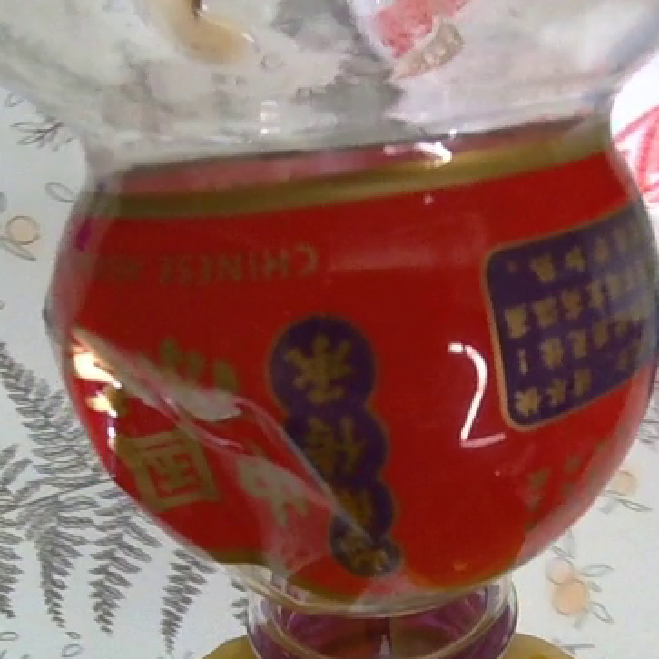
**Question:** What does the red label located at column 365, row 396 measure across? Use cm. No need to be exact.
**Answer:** approx. 4 centimetres

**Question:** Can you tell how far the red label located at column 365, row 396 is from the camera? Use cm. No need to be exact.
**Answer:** approx. 6 centimetres

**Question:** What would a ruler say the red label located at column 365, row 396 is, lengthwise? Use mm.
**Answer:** approx. 58 millimetres

